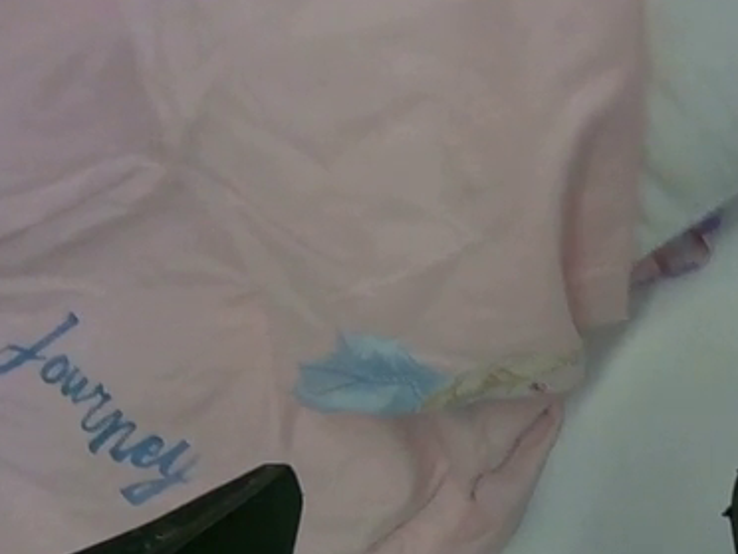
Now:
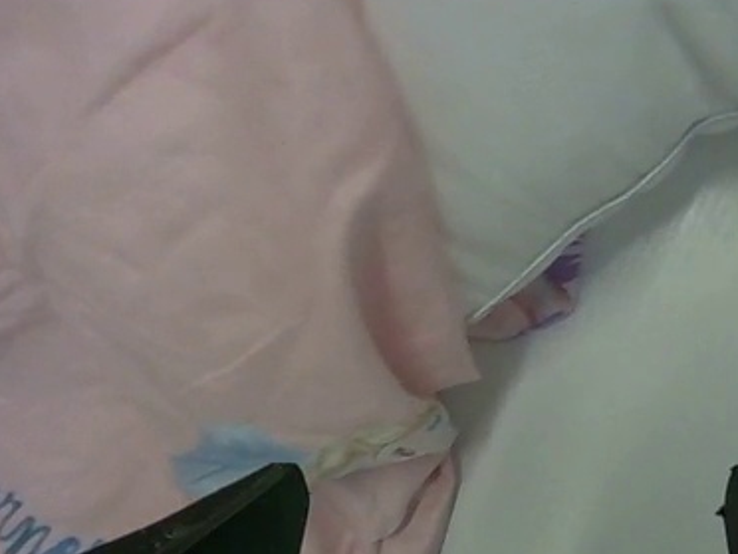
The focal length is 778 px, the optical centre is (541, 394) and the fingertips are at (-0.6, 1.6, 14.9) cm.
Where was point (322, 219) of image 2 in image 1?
[548, 129]
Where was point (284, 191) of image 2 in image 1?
[507, 95]
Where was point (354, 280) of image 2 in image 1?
[561, 199]
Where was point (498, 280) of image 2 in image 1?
[670, 221]
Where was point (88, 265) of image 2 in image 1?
[261, 153]
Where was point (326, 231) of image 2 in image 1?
[549, 142]
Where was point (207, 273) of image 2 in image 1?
[393, 175]
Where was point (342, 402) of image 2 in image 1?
[503, 327]
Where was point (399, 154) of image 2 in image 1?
[636, 69]
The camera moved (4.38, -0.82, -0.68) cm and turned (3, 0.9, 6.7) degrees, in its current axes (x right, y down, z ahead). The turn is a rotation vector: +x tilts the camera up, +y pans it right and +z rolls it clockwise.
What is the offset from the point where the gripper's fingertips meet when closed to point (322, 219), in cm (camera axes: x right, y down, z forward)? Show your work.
Same point in image 1: (548, 129)
Lens distortion: small
Without the rotation = (548, 129) rotated by (-3, -0.9, -6.7) degrees = (508, 175)
Disparity in x = 508 - 322 = 186 px
Pixels from centre = 508 - 541 = -33 px
Depth = (focal length * move right - pixels from centre * move ahead) / disparity = (778 * 4.38 - (-33) * (-0.68)) / 186 = (3407.64 - 22.44) / 186 = 3385.2 / 186 = 18.2 cm
Right of the camera = (x - centre x) * depth / focal length = (322 - 541) * 18.2 / 778 = -5.1 cm
Down from the camera = (y - centre y) * depth / focal length = (219 - 394) * 18.2 / 778 = -4.1 cm
From the fingertips = (right, down, depth) - fingertips = (-5.1, -4.1, 18.2) - (-0.6, 1.6, 14.9) = (-4.5, -5.7, 3.3) cm
Between the fingers? no
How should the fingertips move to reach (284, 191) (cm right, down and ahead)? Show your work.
Same point in image 1: (507, 95)
Lens distortion: small
Without the rotation = (507, 95) rotated by (-3, -0.9, -6.7) degrees = (464, 147)
Disparity in x = 464 - 284 = 180 px
Pixels from centre = 464 - 541 = -77 px
Depth = (focal length * move right - pixels from centre * move ahead) / disparity = (778 * 4.38 - (-77) * (-0.68)) / 180 = (3407.64 - 52.36) / 180 = 3355.28 / 180 = 18.6 cm
Right of the camera = (x - centre x) * depth / focal length = (284 - 541) * 18.6 / 778 = -6.1 cm
Down from the camera = (y - centre y) * depth / focal length = (191 - 394) * 18.6 / 778 = -4.9 cm
From the fingertips = (right, down, depth) - fingertips = (-6.1, -4.9, 18.6) - (-0.6, 1.6, 14.9) = (-5.5, -6.5, 3.7) cm
Between the fingers? no
